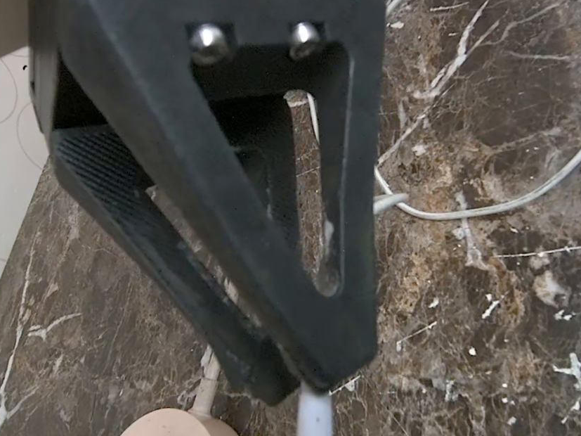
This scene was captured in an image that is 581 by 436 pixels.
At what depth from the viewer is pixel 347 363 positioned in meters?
0.10

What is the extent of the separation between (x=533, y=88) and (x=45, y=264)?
0.45m

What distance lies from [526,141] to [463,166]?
0.115 feet

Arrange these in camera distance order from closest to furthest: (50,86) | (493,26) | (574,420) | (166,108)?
1. (166,108)
2. (50,86)
3. (574,420)
4. (493,26)

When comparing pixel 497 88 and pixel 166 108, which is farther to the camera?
pixel 497 88

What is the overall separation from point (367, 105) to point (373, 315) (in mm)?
43

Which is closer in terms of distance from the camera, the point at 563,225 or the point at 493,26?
the point at 563,225

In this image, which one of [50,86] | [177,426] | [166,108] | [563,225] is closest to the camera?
[166,108]

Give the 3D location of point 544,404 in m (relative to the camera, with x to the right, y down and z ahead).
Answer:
(0.106, 0.073, 0.196)

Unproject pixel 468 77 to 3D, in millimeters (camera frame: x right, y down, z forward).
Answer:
(113, -83, 292)

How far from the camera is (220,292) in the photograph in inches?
4.43

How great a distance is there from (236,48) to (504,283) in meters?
0.19

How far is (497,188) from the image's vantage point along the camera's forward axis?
249 mm

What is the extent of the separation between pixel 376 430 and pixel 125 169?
17.6cm

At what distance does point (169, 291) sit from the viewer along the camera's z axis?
11.2 cm

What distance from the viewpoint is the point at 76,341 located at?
1.286ft

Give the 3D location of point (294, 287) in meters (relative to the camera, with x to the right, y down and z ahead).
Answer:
(0.001, 0.012, 0.092)

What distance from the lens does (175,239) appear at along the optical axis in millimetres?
114

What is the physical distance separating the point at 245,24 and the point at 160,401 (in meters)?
0.28

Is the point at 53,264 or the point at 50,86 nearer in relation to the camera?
the point at 50,86

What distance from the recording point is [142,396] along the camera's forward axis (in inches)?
12.84

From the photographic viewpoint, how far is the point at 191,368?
0.31 metres

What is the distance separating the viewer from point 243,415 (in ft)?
0.90
